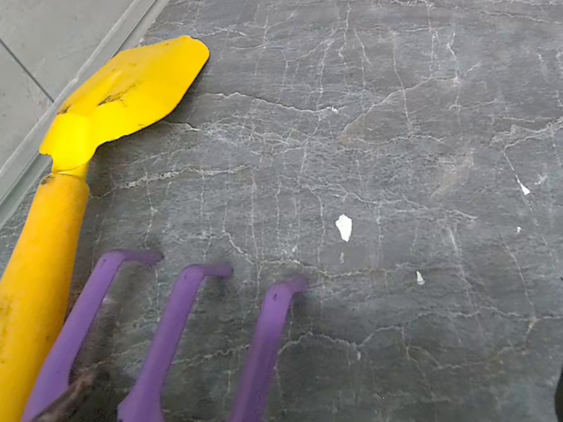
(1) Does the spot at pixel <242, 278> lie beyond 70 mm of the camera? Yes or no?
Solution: Yes
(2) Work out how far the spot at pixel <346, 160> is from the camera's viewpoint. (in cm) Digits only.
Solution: 18.9
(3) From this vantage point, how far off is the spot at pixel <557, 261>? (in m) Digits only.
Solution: 0.149
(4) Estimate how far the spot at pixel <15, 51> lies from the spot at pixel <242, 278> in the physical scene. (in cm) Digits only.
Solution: 22.5
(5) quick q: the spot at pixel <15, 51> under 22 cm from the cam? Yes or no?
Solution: No
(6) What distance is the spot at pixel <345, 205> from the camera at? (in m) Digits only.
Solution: 0.179
